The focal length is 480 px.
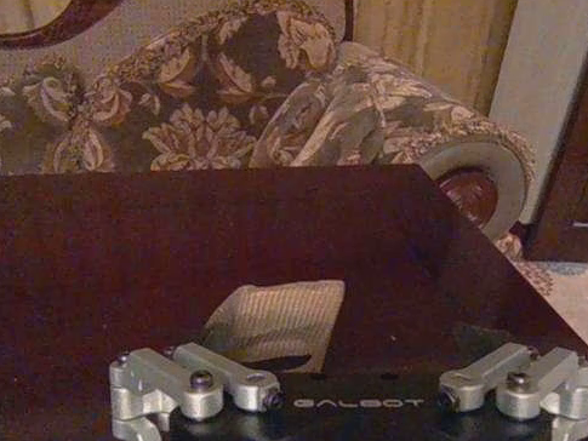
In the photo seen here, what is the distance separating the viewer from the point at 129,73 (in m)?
1.280

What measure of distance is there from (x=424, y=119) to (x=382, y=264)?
0.661 meters

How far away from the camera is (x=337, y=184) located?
478 mm

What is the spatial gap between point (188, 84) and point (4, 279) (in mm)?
1046

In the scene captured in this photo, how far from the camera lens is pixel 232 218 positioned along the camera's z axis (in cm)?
41.1

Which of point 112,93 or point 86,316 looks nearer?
point 86,316

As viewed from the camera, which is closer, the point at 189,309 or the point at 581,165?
the point at 189,309

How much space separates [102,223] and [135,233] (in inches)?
1.26

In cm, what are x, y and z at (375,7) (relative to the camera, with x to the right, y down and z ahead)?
(36.4, -95.1, 209.5)

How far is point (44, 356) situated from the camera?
27.4 centimetres

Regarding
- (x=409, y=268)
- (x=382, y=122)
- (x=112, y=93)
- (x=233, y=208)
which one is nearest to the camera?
(x=409, y=268)

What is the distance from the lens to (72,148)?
4.325 ft

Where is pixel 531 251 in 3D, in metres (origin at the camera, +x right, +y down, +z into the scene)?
(0.912, 0.119, 1.765)

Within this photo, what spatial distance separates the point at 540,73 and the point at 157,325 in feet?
5.915

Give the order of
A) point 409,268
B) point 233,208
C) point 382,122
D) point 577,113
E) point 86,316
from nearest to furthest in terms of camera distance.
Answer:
1. point 86,316
2. point 409,268
3. point 233,208
4. point 382,122
5. point 577,113

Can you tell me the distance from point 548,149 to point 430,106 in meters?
0.912

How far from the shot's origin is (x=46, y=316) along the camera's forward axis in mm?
301

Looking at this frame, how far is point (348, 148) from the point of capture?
882 millimetres

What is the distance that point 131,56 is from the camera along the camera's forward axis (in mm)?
1306

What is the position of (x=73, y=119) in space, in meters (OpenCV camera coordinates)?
(-0.606, -0.279, 1.333)

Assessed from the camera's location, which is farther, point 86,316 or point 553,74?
point 553,74

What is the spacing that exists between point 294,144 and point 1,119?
0.794 metres

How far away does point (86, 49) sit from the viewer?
1.418 metres
